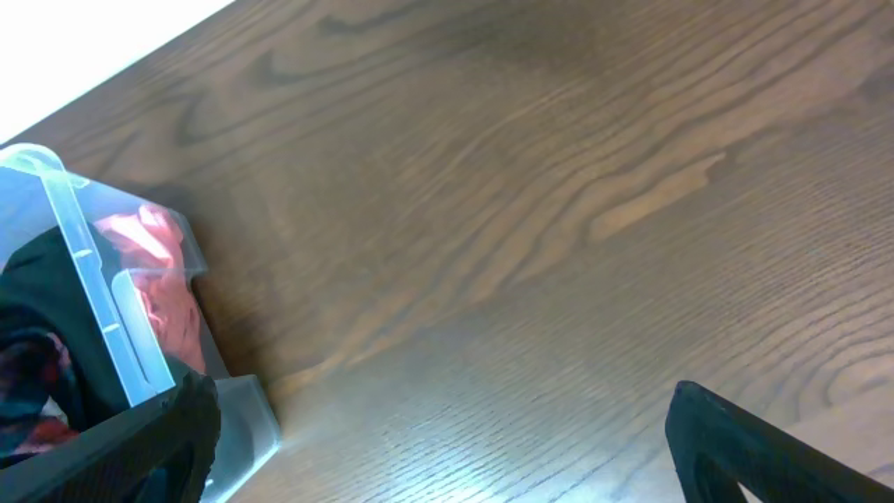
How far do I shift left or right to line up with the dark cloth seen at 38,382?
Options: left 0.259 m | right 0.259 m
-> left 0.259 m
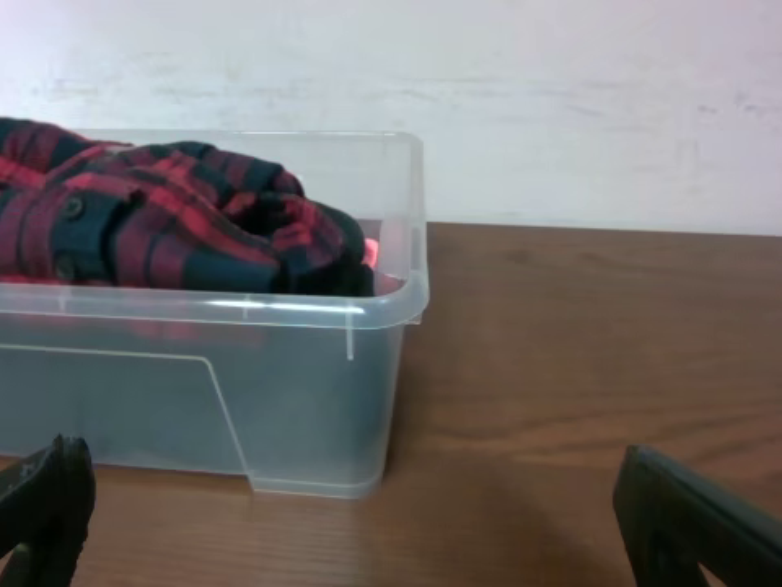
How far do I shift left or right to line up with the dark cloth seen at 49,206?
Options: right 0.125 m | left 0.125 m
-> left 0.125 m
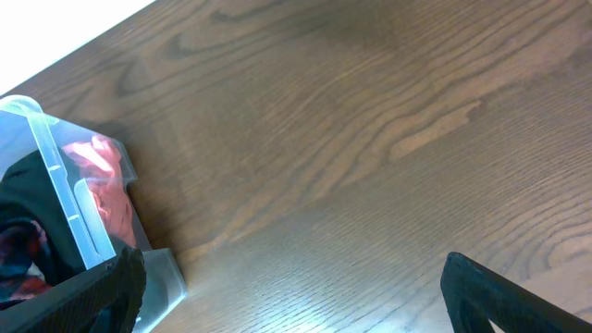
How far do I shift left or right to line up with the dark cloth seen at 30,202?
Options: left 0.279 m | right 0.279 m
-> left 0.279 m
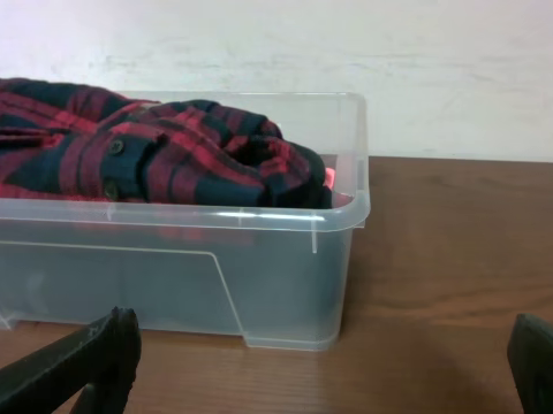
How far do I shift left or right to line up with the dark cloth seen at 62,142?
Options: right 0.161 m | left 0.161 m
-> left 0.161 m
